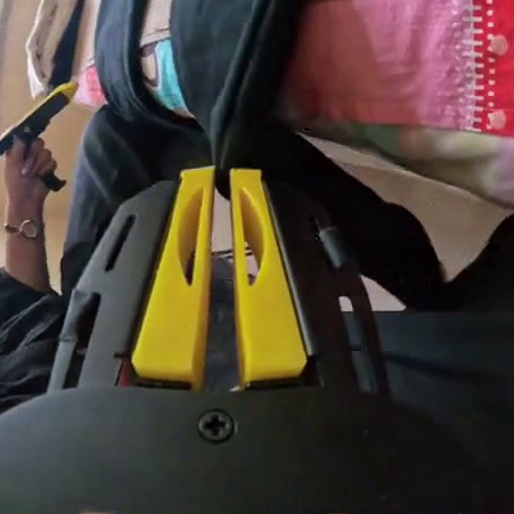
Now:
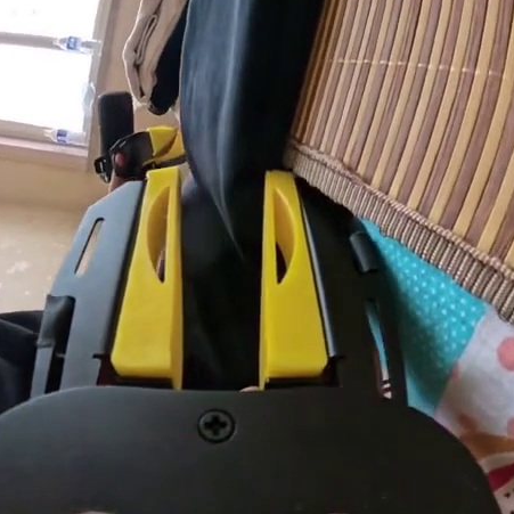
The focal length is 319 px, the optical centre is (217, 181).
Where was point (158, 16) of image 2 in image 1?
[54, 18]
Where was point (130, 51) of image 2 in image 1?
[33, 44]
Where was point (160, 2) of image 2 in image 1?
[54, 8]
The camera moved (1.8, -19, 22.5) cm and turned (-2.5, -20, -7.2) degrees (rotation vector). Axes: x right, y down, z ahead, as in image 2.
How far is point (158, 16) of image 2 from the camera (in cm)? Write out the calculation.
In image 1: (54, 18)
Lens distortion: too large to triangulate
Depth ≈ 70.6 cm
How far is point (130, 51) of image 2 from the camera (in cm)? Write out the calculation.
In image 1: (33, 44)
Lens distortion: too large to triangulate
Depth ≈ 71.1 cm
